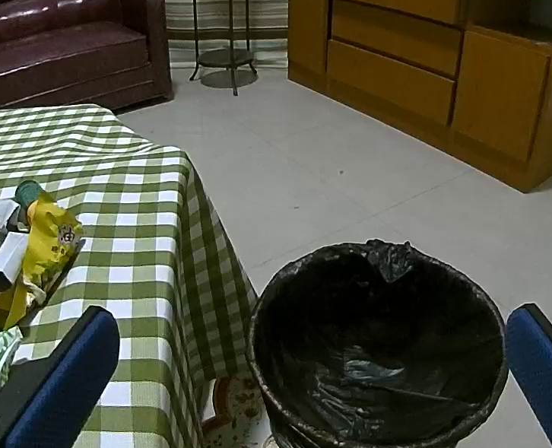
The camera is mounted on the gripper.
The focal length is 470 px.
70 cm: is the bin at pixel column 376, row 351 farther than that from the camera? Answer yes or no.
no
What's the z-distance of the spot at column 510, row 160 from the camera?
The camera is 140.5 cm from the spot at column 510, row 160.
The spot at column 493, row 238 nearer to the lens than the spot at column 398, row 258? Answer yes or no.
no
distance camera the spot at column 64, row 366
The spot at column 64, row 366 sits about 8.6 cm away.
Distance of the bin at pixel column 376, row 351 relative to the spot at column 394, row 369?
Roughly 3.0 cm.
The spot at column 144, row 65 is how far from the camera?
195.5 cm or so.
